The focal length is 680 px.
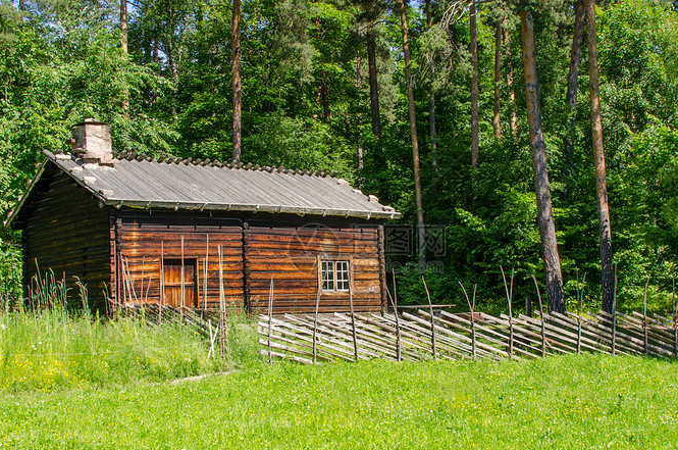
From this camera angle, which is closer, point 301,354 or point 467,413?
point 467,413

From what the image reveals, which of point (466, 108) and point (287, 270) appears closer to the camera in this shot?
point (287, 270)

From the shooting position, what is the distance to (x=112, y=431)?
7323 millimetres

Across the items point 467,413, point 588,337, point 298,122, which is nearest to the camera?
point 467,413

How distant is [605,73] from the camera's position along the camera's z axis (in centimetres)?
2909

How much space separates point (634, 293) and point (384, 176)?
42.9ft

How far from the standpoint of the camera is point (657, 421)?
7.57 metres

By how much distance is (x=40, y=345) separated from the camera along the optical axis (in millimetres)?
11215

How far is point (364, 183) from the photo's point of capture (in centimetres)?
3267

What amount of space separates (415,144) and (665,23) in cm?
1219

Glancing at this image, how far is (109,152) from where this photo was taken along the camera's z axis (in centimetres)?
1911

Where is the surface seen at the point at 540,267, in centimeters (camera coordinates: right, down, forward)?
(725, 154, 2418)

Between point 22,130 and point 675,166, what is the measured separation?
73.4 feet

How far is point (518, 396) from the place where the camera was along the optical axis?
9.38 m

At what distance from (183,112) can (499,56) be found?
50.4 feet

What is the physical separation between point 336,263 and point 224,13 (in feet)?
69.0

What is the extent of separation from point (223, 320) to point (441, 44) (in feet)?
33.7

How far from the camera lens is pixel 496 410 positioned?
8439 millimetres

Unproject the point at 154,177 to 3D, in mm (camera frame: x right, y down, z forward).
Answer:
(-5038, -1302, 18957)

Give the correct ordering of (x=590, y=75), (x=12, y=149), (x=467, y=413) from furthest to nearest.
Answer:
(x=12, y=149), (x=590, y=75), (x=467, y=413)

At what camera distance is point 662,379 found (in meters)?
11.3

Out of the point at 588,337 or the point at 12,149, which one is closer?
the point at 588,337

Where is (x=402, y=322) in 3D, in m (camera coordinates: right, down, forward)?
(1.34, 2.07, 14.30)
